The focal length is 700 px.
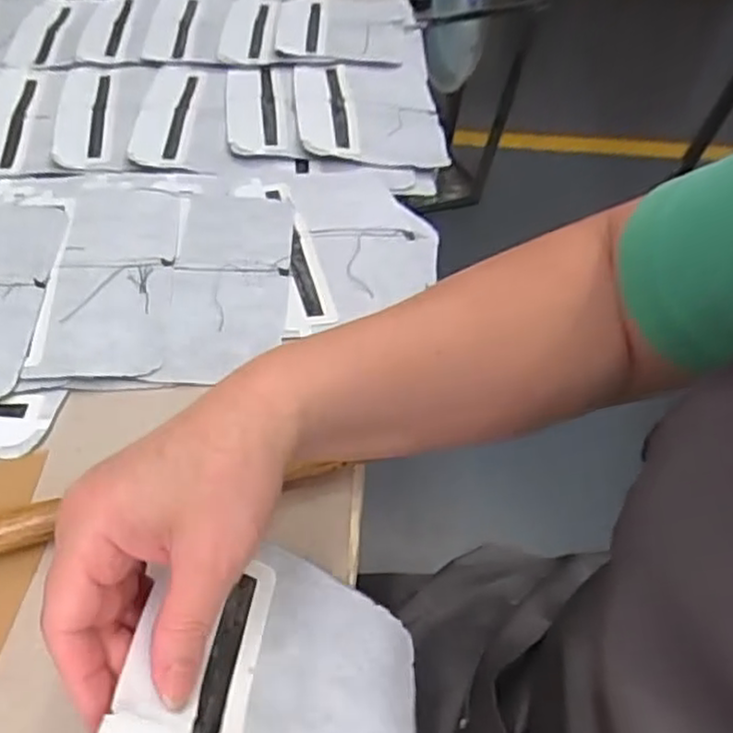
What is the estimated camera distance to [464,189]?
2510mm

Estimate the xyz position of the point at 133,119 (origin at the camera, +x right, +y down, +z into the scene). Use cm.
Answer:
(-22.1, -22.3, 65.6)

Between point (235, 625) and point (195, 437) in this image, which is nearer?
point (195, 437)

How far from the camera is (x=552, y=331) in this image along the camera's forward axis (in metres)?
0.334

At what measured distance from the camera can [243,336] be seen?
1.490 feet

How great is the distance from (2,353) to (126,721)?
0.925 feet

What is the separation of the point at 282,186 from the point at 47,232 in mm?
198

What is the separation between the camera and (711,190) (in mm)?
339

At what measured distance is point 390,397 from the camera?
30.5cm

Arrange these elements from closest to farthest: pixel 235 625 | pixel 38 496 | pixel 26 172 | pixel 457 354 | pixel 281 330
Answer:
pixel 235 625, pixel 457 354, pixel 38 496, pixel 281 330, pixel 26 172

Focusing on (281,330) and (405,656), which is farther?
(281,330)

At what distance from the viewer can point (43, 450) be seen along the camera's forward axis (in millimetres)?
377

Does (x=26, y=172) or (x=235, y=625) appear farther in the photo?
(x=26, y=172)

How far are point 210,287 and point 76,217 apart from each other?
0.130 metres

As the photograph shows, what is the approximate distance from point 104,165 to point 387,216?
244 millimetres

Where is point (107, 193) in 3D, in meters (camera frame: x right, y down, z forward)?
(-0.211, -0.136, 0.558)

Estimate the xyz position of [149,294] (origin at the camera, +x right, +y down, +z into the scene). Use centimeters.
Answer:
(-15.3, -4.8, 47.4)

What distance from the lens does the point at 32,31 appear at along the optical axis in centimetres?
76.2

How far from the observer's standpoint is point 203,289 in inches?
19.13

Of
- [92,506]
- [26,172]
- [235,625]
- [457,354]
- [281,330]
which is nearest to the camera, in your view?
[92,506]

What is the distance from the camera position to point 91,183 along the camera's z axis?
1.873ft

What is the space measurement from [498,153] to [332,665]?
8.436 feet

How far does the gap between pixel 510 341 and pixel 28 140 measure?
19.33 inches
